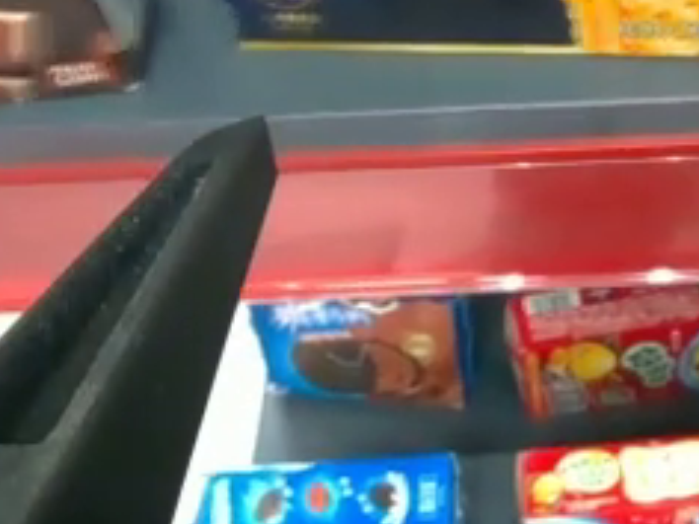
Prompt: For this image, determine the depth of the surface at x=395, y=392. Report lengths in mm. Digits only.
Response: 620

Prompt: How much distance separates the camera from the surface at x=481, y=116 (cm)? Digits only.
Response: 23.2

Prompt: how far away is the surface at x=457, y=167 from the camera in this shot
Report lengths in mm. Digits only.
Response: 232

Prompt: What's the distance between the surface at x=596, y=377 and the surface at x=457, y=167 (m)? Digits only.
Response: 0.368

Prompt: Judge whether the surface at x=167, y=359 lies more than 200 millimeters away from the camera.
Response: no

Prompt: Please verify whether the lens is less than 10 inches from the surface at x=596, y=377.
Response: no

